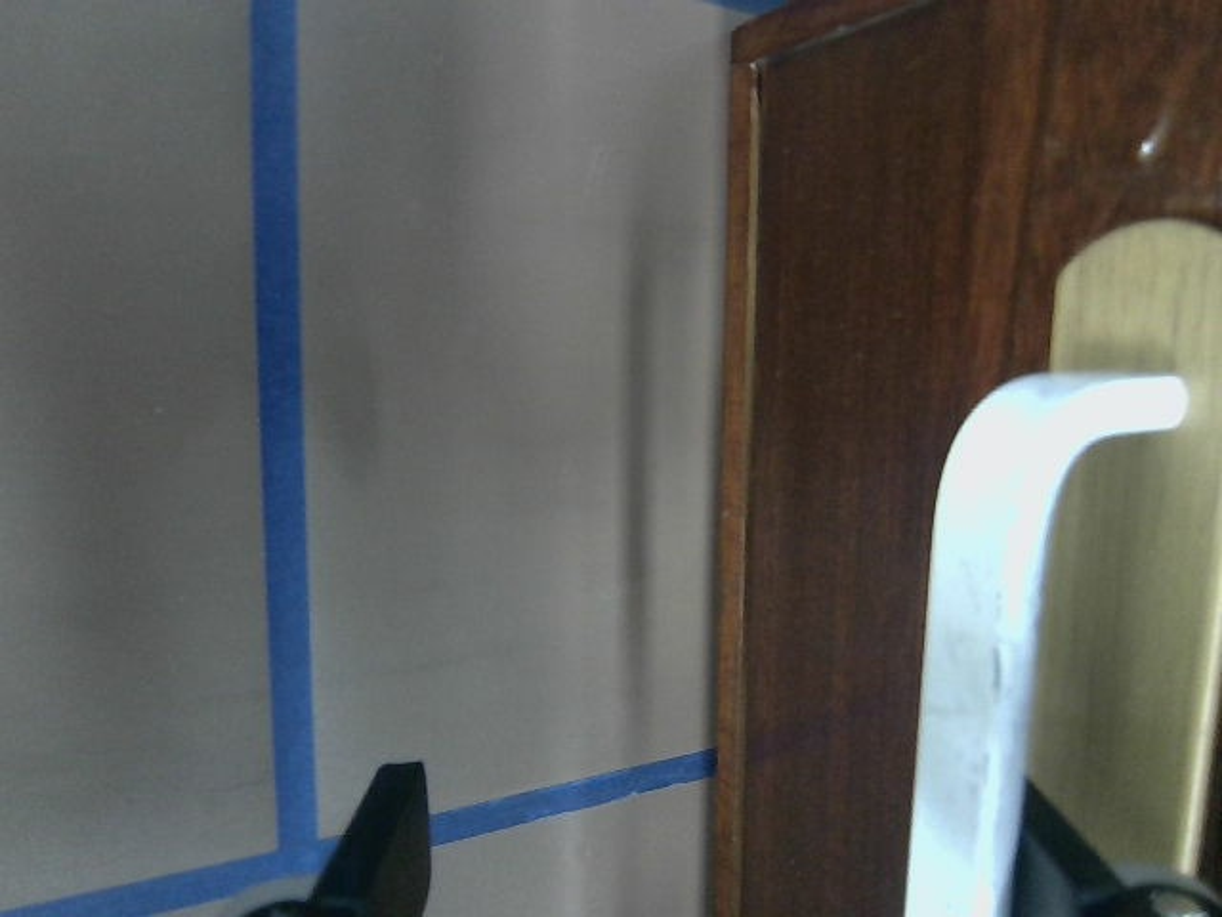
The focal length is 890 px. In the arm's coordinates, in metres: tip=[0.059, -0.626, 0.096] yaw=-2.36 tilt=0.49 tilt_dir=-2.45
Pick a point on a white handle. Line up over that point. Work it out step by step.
White handle: pixel (984, 650)
Spot straight below the gripper: (491, 618)
Offset right in the picture: about 0.021 m
Offset up in the picture: about 0.035 m (measured in the arm's xy plane; from this camera angle, the point appears below the landing spot)
Picture right, in the arm's axes = (cos(yaw), sin(yaw)) = (cos(-2.36), sin(-2.36)) = (-0.710, -0.704)
Picture up, in the arm's axes = (-sin(yaw), cos(yaw)) = (0.704, -0.710)
Move = offset right * picture right + offset up * picture up = 0.021 * (-0.710, -0.704) + 0.035 * (0.704, -0.710) = (0.010, -0.040) m
Target = tip + move = (0.059, -0.626) + (0.010, -0.040) = (0.069, -0.666) m
Length of the move = sqrt(0.010^2 + (-0.040)^2) = 0.041 m
Lined up already (within 0.02 m)? 0.041 >= 0.02, so no
